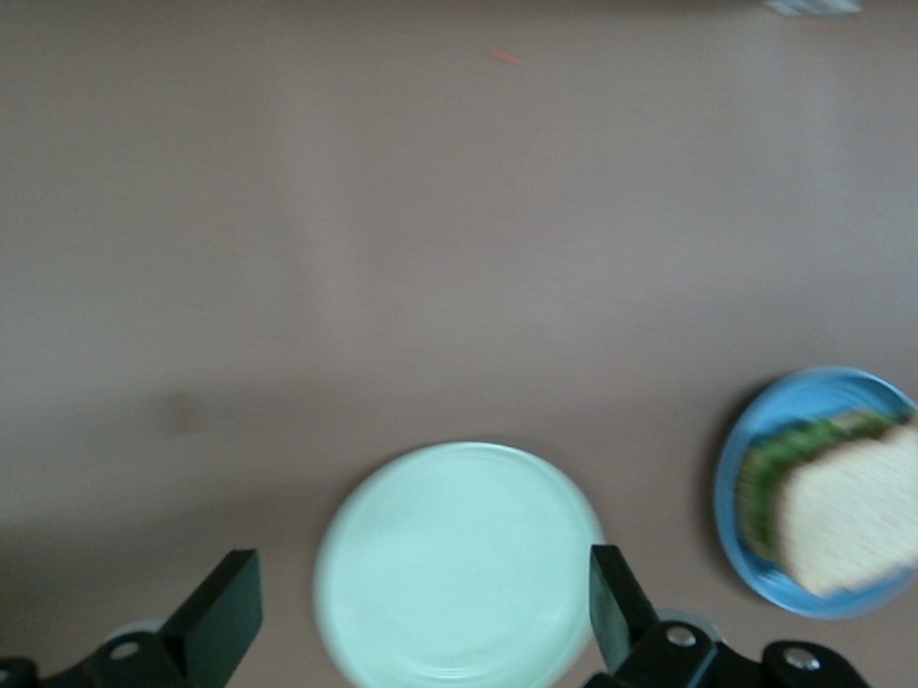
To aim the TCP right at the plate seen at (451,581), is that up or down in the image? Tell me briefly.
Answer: Move the hand down.
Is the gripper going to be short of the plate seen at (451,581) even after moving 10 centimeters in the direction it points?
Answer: yes
